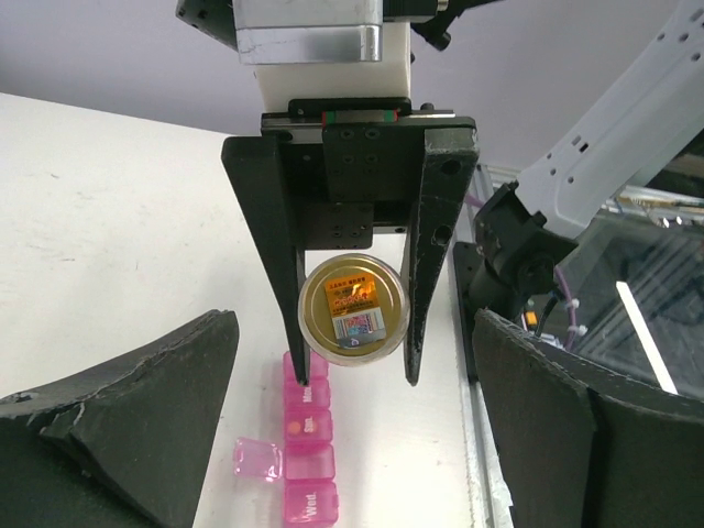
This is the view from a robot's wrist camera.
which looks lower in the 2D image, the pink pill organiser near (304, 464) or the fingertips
The pink pill organiser near (304, 464)
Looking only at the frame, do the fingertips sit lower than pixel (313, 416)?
No
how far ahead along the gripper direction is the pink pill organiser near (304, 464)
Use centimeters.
1.2 centimetres
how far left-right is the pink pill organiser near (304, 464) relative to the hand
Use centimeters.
Left by 3.7 centimetres
